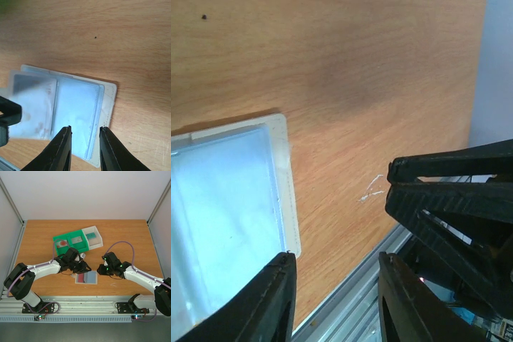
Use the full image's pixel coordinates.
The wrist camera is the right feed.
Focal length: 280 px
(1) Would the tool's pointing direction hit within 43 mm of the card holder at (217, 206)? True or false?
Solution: False
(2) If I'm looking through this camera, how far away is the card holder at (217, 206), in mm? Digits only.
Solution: 148
